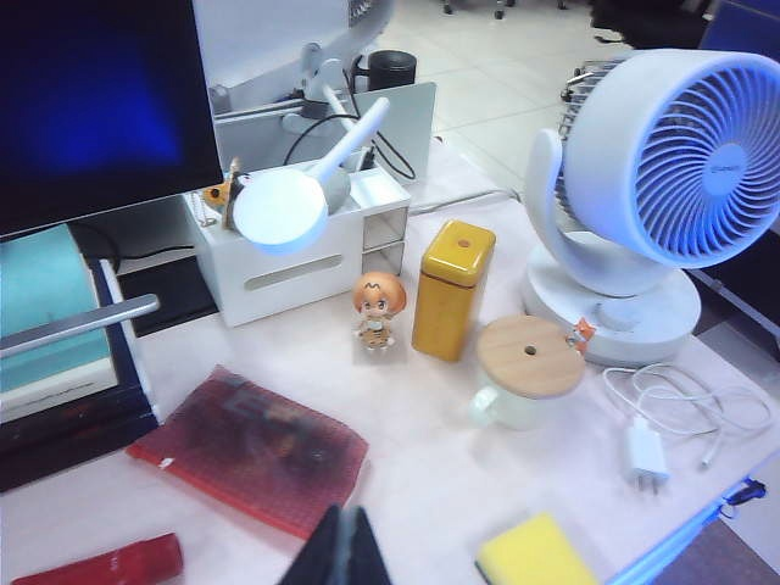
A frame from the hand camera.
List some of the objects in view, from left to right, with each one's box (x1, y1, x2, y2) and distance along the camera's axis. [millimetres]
- black monitor: [0, 0, 222, 235], 437 mm
- teal book: [0, 225, 110, 392], 536 mm
- red bubble wrap pouch: [127, 366, 368, 539], 488 mm
- white desk organizer: [184, 167, 410, 327], 616 mm
- anime figurine: [352, 272, 406, 350], 573 mm
- yellow canister: [412, 221, 496, 361], 546 mm
- white mug: [469, 384, 555, 430], 540 mm
- round wooden lid: [477, 314, 585, 399], 535 mm
- yellow sponge: [477, 513, 598, 585], 446 mm
- white fan: [522, 50, 780, 366], 490 mm
- anime figurine: [567, 318, 596, 355], 551 mm
- white charger with cable: [602, 363, 775, 491], 519 mm

